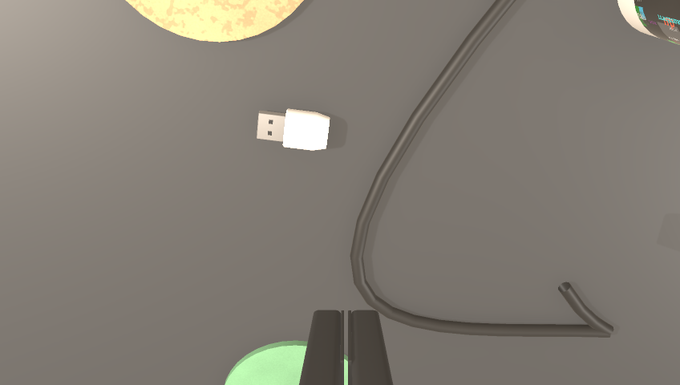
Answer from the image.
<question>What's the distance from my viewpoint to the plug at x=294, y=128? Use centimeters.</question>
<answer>The distance from the camera to the plug at x=294, y=128 is 24.8 cm.</answer>
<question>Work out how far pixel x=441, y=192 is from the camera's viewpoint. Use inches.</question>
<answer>In camera coordinates, pixel x=441, y=192 has a depth of 10.7 in.</answer>
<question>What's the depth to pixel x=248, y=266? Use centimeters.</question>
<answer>Seen from the camera, pixel x=248, y=266 lies at a depth of 28.9 cm.</answer>
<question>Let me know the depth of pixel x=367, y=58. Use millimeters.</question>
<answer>The camera is separated from pixel x=367, y=58 by 245 mm.</answer>
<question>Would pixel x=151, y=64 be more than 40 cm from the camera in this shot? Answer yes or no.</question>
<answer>No.</answer>
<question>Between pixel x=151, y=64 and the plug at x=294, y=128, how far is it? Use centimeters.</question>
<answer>From the plug at x=294, y=128 to pixel x=151, y=64 it is 6.8 cm.</answer>
